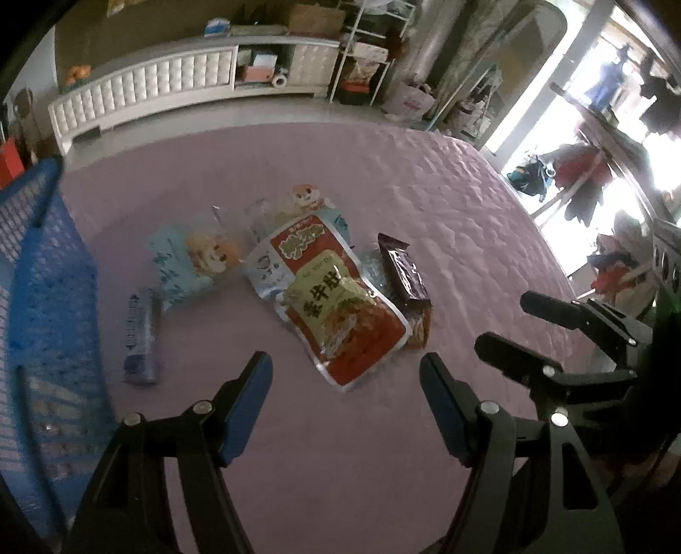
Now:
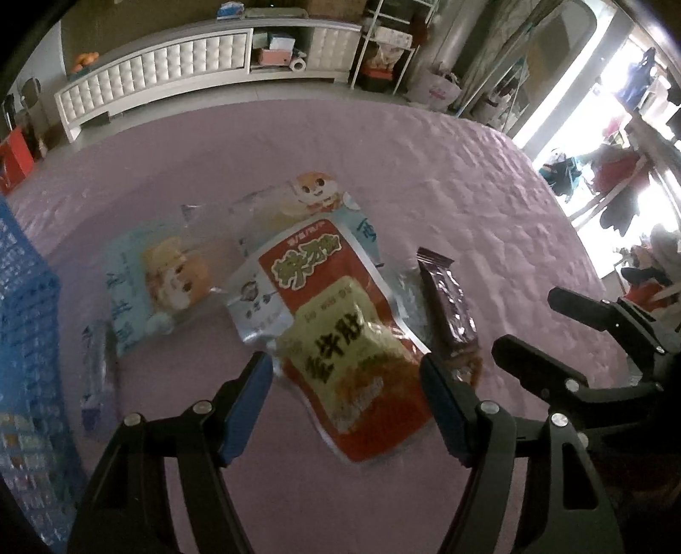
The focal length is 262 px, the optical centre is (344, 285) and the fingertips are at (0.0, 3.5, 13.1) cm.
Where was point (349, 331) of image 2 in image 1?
[331, 282]
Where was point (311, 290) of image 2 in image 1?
[306, 259]
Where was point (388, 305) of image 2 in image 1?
[357, 269]
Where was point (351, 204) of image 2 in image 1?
[330, 205]
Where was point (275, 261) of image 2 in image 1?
[281, 242]
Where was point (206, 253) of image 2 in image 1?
[232, 238]
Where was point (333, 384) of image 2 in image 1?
[322, 319]
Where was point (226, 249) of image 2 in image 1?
[244, 237]
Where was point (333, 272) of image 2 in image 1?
[320, 247]
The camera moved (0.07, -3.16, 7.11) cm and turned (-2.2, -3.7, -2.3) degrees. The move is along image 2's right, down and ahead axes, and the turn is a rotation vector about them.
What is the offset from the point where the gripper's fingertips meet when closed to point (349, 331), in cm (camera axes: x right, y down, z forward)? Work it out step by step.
Match in image 1: (331, 282)
Lens distortion: small
Without the rotation = (331, 282) rotated by (2.2, 3.7, 2.3) degrees = (348, 272)
Disparity in y = 272 - 331 = -59 px
Pixels from centre = 272 - 285 = -13 px
Depth = (focal length * move down - pixels from centre * move ahead) / disparity = (262 * (-3.16) - (-13) * 7.11) / (-59) = (-827.92 - (-92.43)) / (-59) = -735.49 / (-59) = 12.5 cm
Right of the camera = (x - centre x) * depth / focal length = (349 - 344) * 12.5 / 262 = 0.2 cm
Down from the camera = (y - centre y) * depth / focal length = (331 - 285) * 12.5 / 262 = 2.2 cm
From the fingertips = (right, down, depth) - fingertips = (0.2, 2.2, 12.5) - (0.0, 3.5, 13.1) = (0.2, -1.3, -0.6) cm
Is that point where the fingertips would close? maybe
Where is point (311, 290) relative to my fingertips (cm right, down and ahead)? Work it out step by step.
Match in image 1: (306, 259)
Lens distortion: small
Without the rotation = (306, 259) rotated by (2.2, 3.7, 2.3) degrees = (324, 248)
Disparity in y = 248 - 290 = -42 px
Pixels from centre = 248 - 285 = -37 px
Depth = (focal length * move down - pixels from centre * move ahead) / disparity = (262 * (-3.16) - (-37) * 7.11) / (-42) = (-827.92 - (-263.07)) / (-42) = -564.85 / (-42) = 13.4 cm
Right of the camera = (x - centre x) * depth / focal length = (311 - 344) * 13.4 / 262 = -1.7 cm
Down from the camera = (y - centre y) * depth / focal length = (290 - 285) * 13.4 / 262 = 0.3 cm
From the fingertips = (right, down, depth) - fingertips = (-1.7, 0.3, 13.4) - (0.0, 3.5, 13.1) = (-1.7, -3.2, 0.3) cm
Is that point where the fingertips would close? no
